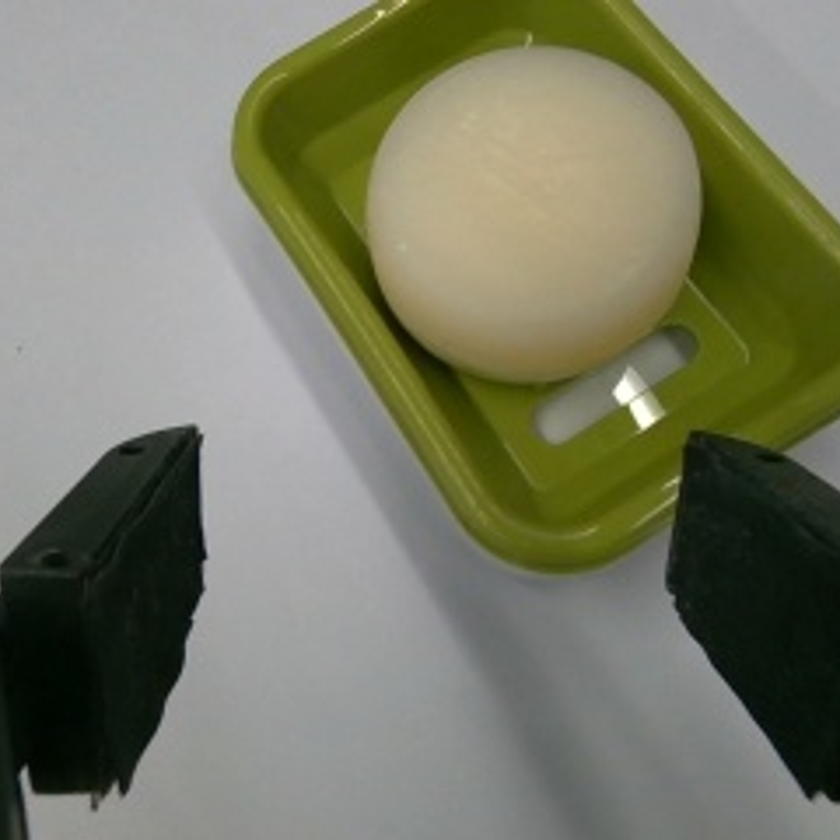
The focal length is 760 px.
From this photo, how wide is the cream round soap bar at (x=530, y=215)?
0.064m.

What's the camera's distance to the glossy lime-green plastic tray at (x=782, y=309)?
0.165m.

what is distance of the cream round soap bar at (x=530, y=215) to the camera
0.144m.

